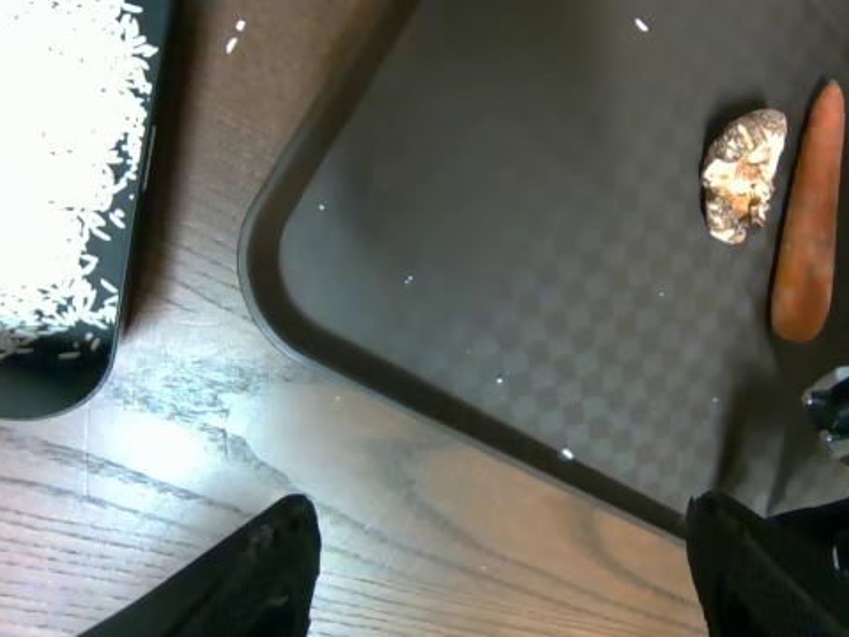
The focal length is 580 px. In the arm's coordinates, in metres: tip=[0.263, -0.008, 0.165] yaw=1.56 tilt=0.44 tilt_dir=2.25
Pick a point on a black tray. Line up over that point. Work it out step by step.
Black tray: pixel (487, 264)
Where the gripper would land: (369, 327)
Error right in the image: about 0.055 m
Error up in the image: about 0.028 m
Image right, in the arm's axes = (cos(yaw), sin(yaw)) = (cos(1.56), sin(1.56)) = (0.011, 1.000)
Image up, in the arm's axes = (-sin(yaw), cos(yaw)) = (-1.000, 0.011)
Move = error right * image right + error up * image up = 0.055 * (0.011, 1.000) + 0.028 * (-1.000, 0.011) = (-0.027, 0.055) m
Goal = tip + move = (0.263, -0.008) + (-0.027, 0.055) = (0.236, 0.047) m
Length of the move = sqrt((-0.027)^2 + 0.055^2) = 0.061 m
Lined up to begin with (within 0.02 m)? 0.061 >= 0.02, so no
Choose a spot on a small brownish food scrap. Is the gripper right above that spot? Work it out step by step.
Small brownish food scrap: pixel (741, 158)
Where the gripper would land: (369, 327)
Error right in the image: about 0.179 m
Error up in the image: about 0.080 m
Image right, in the arm's axes = (cos(yaw), sin(yaw)) = (cos(1.56), sin(1.56)) = (0.011, 1.000)
Image up, in the arm's axes = (-sin(yaw), cos(yaw)) = (-1.000, 0.011)
Move = error right * image right + error up * image up = 0.179 * (0.011, 1.000) + 0.080 * (-1.000, 0.011) = (-0.078, 0.180) m
Goal = tip + move = (0.263, -0.008) + (-0.078, 0.180) = (0.185, 0.172) m
Length of the move = sqrt((-0.078)^2 + 0.180^2) = 0.196 m
Lined up (within 0.02 m)? 0.196 >= 0.02, so no
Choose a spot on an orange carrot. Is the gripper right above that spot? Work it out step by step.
Orange carrot: pixel (805, 264)
Where the gripper would land: (369, 327)
Error right in the image: about 0.235 m
Error up in the image: about 0.026 m
Image right, in the arm's axes = (cos(yaw), sin(yaw)) = (cos(1.56), sin(1.56)) = (0.011, 1.000)
Image up, in the arm's axes = (-sin(yaw), cos(yaw)) = (-1.000, 0.011)
Move = error right * image right + error up * image up = 0.235 * (0.011, 1.000) + 0.026 * (-1.000, 0.011) = (-0.023, 0.235) m
Goal = tip + move = (0.263, -0.008) + (-0.023, 0.235) = (0.240, 0.227) m
Length of the move = sqrt((-0.023)^2 + 0.235^2) = 0.236 m
Lined up (within 0.02 m)? 0.236 >= 0.02, so no
